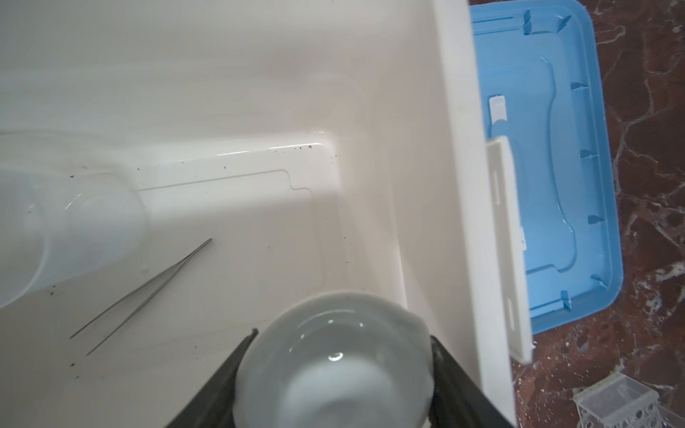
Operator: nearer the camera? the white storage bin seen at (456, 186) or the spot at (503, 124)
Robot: The white storage bin seen at (456, 186) is closer to the camera.
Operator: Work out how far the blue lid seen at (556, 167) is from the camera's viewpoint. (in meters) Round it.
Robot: Estimated at 0.28 m.
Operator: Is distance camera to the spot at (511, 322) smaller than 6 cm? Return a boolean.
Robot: false
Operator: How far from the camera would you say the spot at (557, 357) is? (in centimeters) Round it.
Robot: Its depth is about 30 cm.
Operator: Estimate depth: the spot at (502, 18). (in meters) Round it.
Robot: Depth: 0.26 m.
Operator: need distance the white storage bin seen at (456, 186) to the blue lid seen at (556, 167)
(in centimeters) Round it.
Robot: I get 29 cm.
